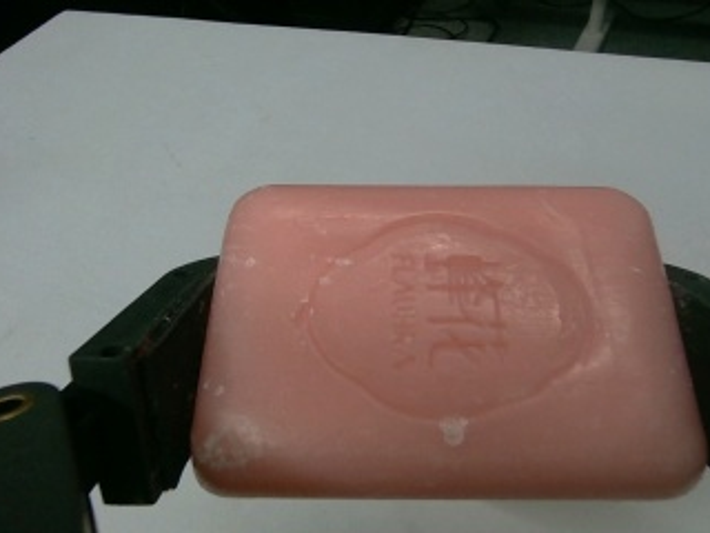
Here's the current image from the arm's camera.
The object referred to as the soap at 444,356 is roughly 2.9 inches long.
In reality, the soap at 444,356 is 1.9 inches wide.
